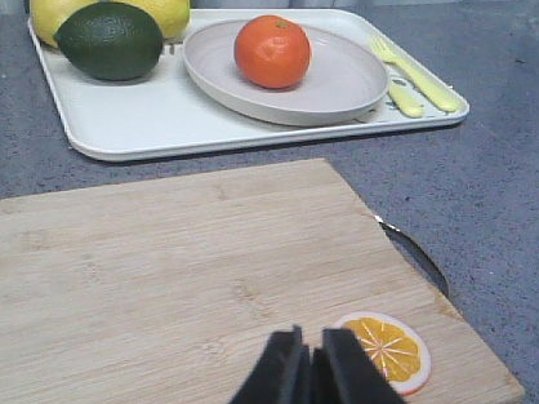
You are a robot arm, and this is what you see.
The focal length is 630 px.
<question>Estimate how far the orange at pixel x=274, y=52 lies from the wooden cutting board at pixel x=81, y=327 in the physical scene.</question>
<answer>Straight line: 0.325 meters.</answer>
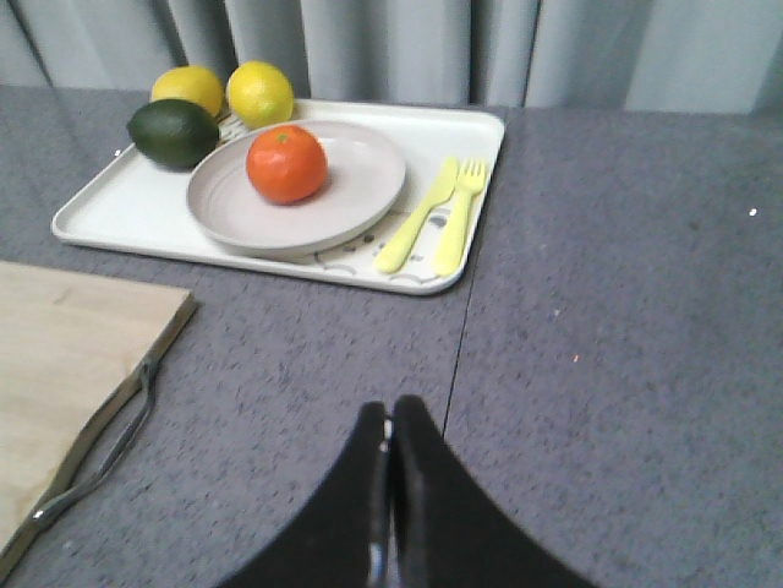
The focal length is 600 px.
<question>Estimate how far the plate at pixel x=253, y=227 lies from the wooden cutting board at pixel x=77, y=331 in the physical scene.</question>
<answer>Straight line: 0.164 meters.</answer>
